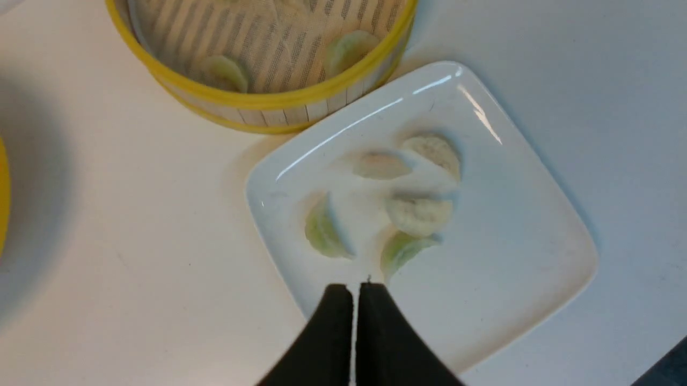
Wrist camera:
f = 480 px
1. Compute the depth of the point at (111, 164) in camera coordinates.
416mm
2. Depth of the point at (48, 67) from the viewer?
433mm
3. What's the length of the vector from the point at (103, 277) to the point at (111, 164)?
96mm
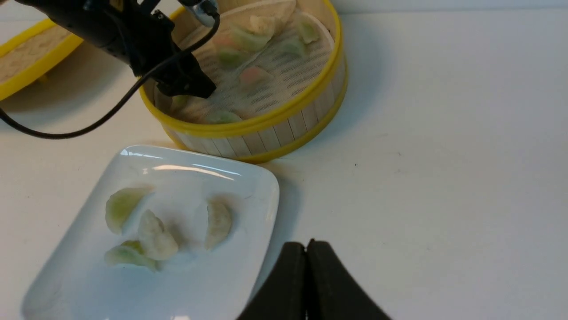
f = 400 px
4. Compute the depth of the point at (316, 133) in camera coordinates.
479mm
5. Depth of the point at (76, 298) from the viewer?
430mm
6. What's the length of the vector from the point at (76, 298) to the point at (448, 157)?
422mm
